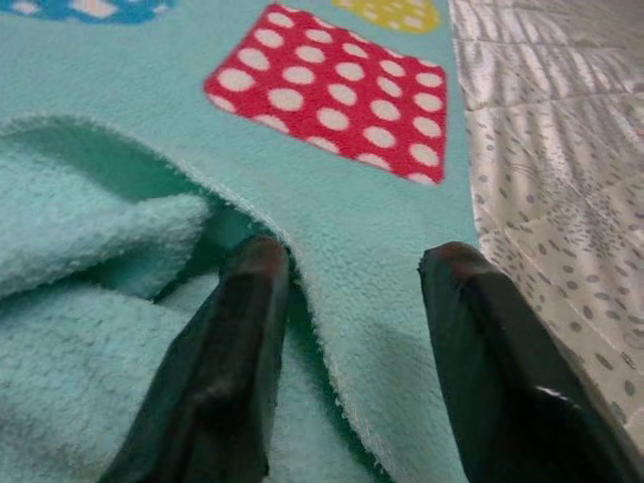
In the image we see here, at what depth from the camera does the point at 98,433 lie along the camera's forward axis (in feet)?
0.28

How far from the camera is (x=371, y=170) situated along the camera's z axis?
0.20m

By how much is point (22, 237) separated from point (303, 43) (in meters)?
0.23

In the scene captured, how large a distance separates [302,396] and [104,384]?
0.143ft

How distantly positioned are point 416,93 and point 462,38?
0.519 feet

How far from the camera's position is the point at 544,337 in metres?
0.06

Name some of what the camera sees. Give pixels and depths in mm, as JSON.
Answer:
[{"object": "red dotted square", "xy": [332, 102], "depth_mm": 232}]

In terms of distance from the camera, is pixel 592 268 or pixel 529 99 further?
pixel 529 99

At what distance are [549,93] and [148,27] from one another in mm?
336

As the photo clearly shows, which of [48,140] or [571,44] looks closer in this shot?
[48,140]

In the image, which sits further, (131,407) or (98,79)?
(98,79)

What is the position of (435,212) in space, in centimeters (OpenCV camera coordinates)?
(5.5, -1.3, 20.0)

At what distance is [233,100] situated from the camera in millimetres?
203

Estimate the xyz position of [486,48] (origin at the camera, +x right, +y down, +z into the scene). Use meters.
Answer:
(0.155, -0.181, 0.386)

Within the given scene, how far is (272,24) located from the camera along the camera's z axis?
26.6 cm

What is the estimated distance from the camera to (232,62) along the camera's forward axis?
0.733ft

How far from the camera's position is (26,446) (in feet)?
0.28

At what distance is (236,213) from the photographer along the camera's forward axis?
0.10m
